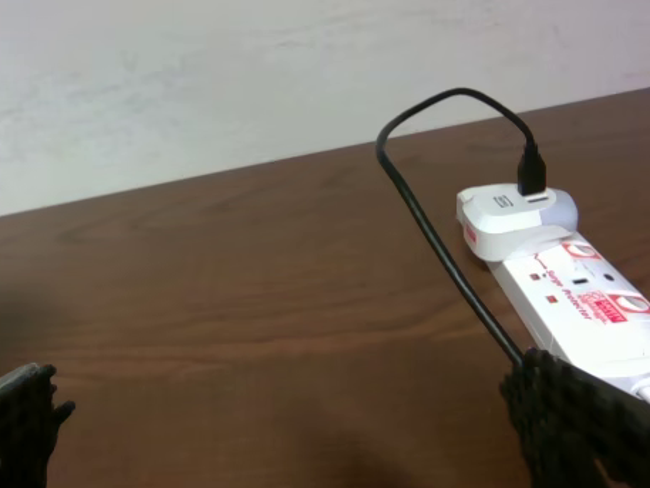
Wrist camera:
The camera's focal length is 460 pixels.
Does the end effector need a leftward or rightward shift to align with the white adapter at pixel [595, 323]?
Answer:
right
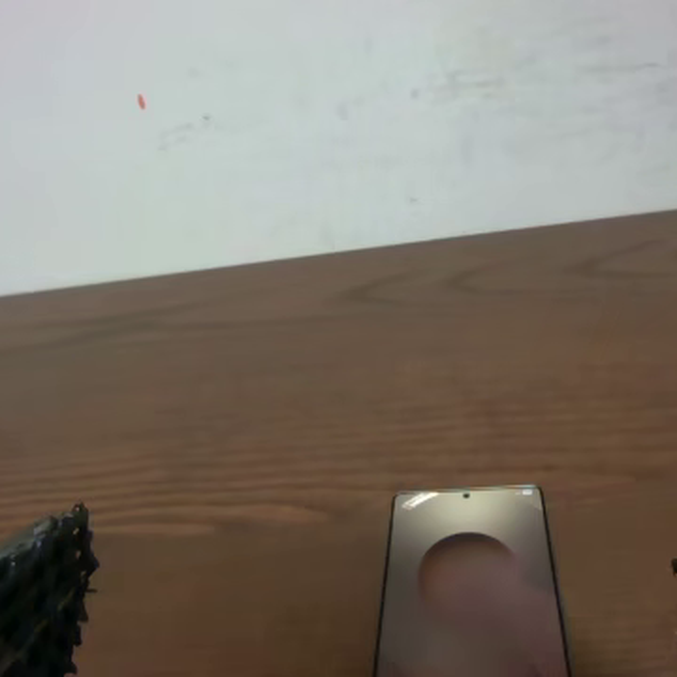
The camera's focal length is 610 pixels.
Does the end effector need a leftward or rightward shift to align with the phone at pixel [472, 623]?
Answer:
right
